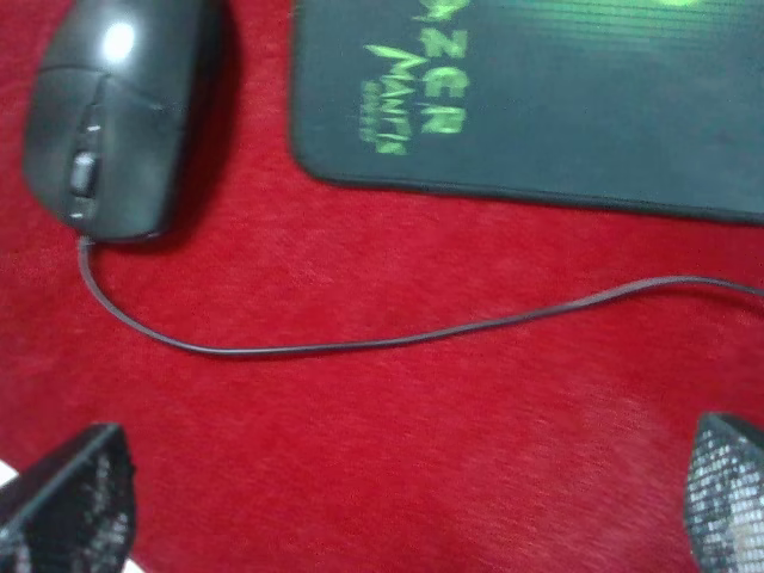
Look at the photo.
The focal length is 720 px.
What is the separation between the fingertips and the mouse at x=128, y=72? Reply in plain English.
That's about 19.4cm.

